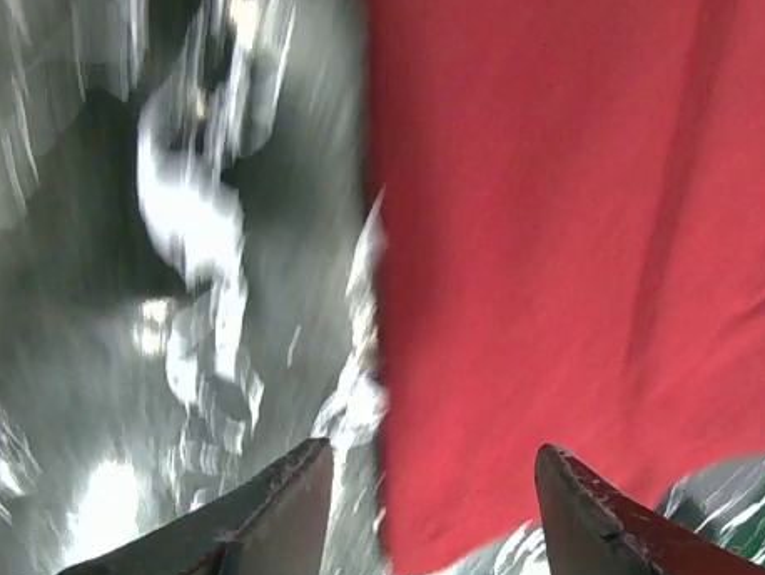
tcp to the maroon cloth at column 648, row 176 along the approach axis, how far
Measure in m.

0.093

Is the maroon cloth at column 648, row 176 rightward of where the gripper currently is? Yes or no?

yes

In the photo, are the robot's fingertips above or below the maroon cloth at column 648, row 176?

below

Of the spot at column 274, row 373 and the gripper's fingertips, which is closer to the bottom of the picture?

the gripper's fingertips

